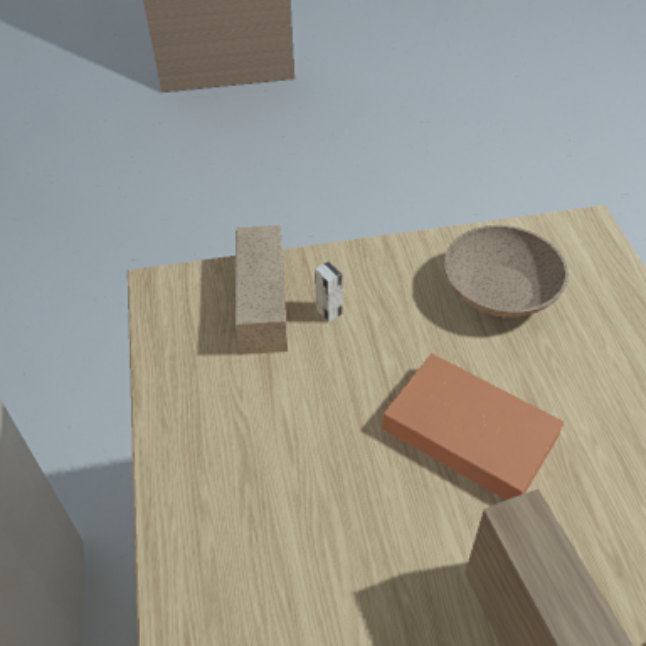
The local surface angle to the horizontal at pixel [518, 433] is 0°.
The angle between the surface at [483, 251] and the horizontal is 44°.
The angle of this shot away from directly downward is 41°.
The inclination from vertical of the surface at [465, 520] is 90°.
